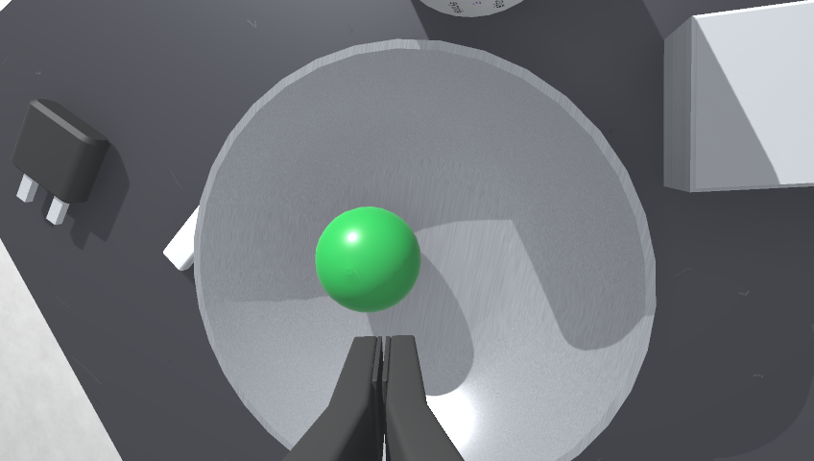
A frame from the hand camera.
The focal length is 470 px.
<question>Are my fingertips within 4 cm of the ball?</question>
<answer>Nope</answer>
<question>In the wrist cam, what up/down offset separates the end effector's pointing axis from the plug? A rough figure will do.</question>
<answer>4 cm up</answer>
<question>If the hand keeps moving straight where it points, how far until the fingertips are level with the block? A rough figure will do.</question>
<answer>5 cm</answer>
